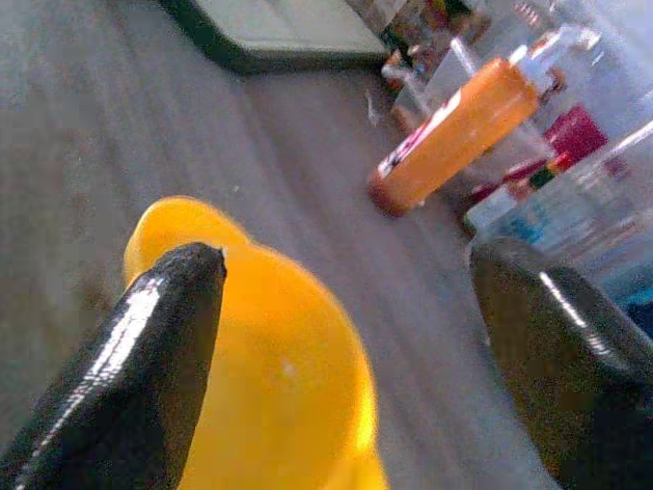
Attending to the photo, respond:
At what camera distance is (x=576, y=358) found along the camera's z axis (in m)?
0.06

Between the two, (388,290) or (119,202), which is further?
(388,290)

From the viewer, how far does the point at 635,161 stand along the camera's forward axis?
13.96 inches

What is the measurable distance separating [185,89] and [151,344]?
0.721 feet

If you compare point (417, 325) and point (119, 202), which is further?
point (417, 325)

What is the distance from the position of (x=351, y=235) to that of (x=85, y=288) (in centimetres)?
16.6

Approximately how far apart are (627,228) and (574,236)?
40mm

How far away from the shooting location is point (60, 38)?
207 mm

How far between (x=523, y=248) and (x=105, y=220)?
15.8 centimetres

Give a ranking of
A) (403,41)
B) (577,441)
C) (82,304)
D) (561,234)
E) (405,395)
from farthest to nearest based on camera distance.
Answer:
(403,41) → (561,234) → (405,395) → (82,304) → (577,441)

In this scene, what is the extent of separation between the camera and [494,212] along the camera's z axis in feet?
1.35

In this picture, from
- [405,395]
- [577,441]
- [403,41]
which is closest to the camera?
[577,441]

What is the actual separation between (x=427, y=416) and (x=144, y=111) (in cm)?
22.4

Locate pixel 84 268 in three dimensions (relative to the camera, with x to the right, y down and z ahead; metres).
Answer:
(-0.090, 0.009, 0.157)

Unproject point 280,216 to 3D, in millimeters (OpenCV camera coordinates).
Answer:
(-26, -17, 245)

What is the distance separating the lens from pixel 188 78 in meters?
0.26

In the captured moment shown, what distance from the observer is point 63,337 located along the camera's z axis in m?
0.14

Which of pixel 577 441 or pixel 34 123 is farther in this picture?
pixel 34 123

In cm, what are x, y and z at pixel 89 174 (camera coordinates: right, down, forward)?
(-10.1, -3.0, 17.8)

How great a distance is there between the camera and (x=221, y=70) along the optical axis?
0.28 metres

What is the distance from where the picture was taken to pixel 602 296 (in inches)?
2.70

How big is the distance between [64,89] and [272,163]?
0.12m

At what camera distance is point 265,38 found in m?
0.31
